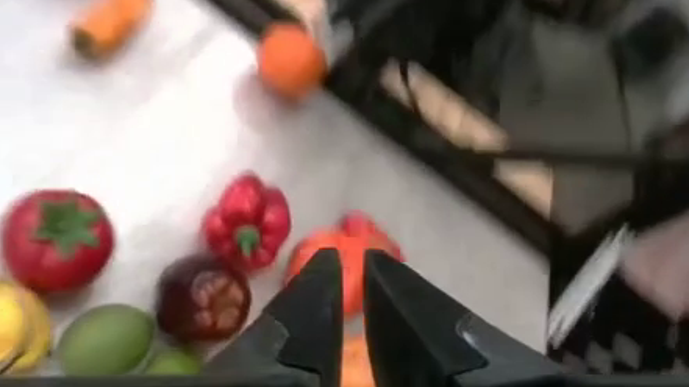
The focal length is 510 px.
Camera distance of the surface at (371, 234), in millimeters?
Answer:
455 mm
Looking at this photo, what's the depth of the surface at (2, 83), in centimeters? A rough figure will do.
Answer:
39 cm
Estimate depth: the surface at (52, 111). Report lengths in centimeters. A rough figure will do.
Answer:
41 cm
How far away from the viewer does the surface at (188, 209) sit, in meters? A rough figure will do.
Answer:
0.43 m
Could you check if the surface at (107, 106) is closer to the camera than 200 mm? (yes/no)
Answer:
no
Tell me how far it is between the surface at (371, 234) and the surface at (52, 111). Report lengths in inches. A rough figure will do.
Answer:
12 in
